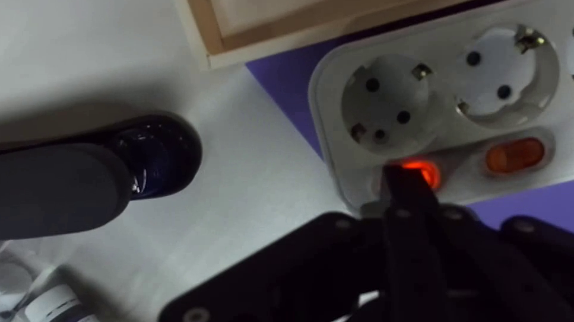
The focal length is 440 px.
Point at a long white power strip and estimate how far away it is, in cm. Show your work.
Location: (567, 110)
Edges: (500, 3), (542, 186)
Apparent size = sqrt((542 - 500)^2 + (186 - 3)^2) = 188 px
Real size ≈ 7.3 cm
Depth = focal length * real size / apparent size = 440 * 7.3 / 188 = 17.1 cm
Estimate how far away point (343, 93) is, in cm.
16.7
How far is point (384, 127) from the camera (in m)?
0.18
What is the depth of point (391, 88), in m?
0.18
